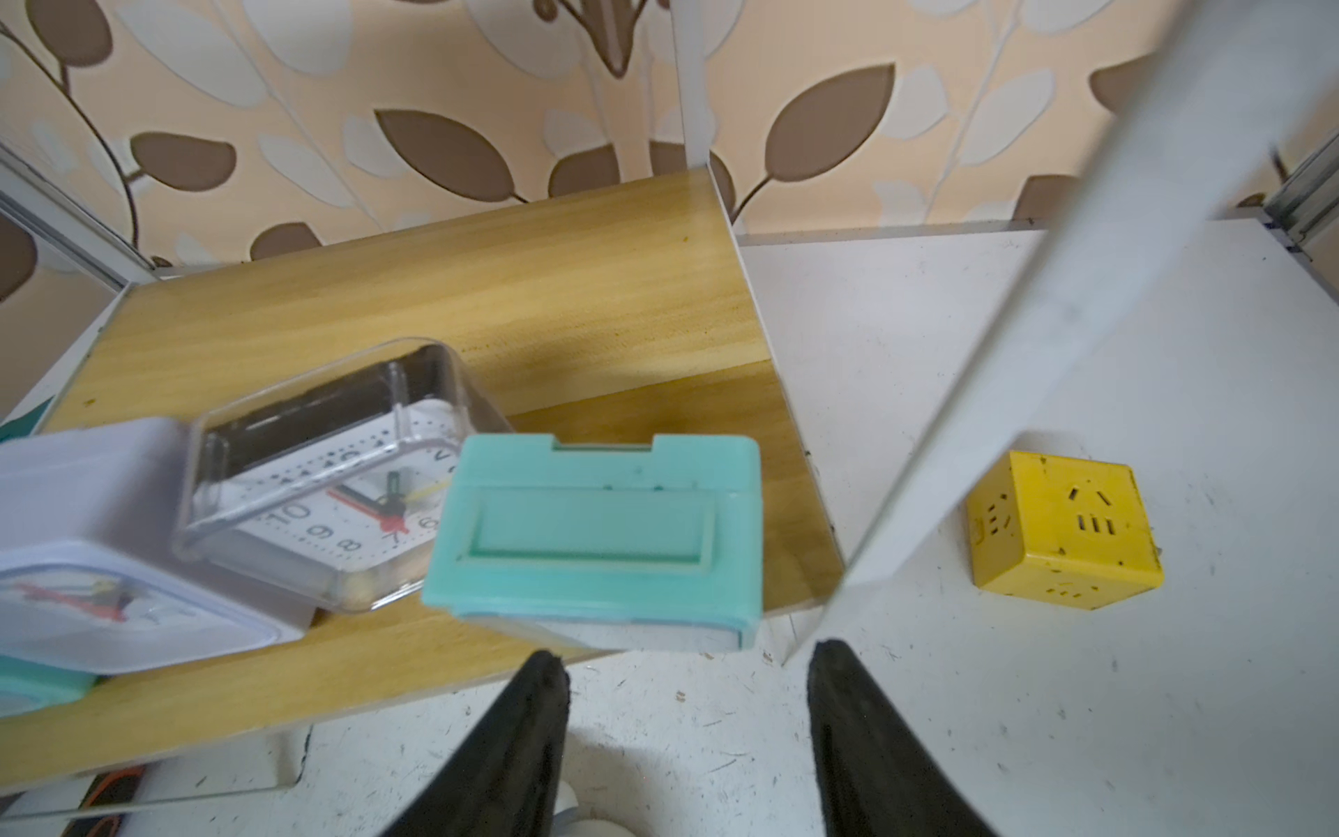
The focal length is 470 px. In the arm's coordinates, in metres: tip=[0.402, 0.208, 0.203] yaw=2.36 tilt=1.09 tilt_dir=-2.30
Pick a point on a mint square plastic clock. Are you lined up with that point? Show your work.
Mint square plastic clock: pixel (593, 536)
Where the gripper would land, going straight down: (720, 734)
Gap right in the picture ~ -0.013 m
Gap up in the picture ~ 0.018 m
Picture right, in the arm's axes = (cos(yaw), sin(yaw)) = (cos(2.36), sin(2.36)) = (-0.710, 0.704)
Picture up, in the arm's axes = (-sin(yaw), cos(yaw)) = (-0.704, -0.710)
Move = gap right * picture right + gap up * picture up = -0.013 * (-0.710, 0.704) + 0.018 * (-0.704, -0.710) = (-0.003, -0.022) m
Goal = tip + move = (0.402, 0.208) + (-0.003, -0.022) = (0.399, 0.186) m
Distance to move = sqrt((-0.003)**2 + (-0.022)**2) = 0.022 m
Lined up (within 0.02 m)? 0.022 >= 0.02, so no
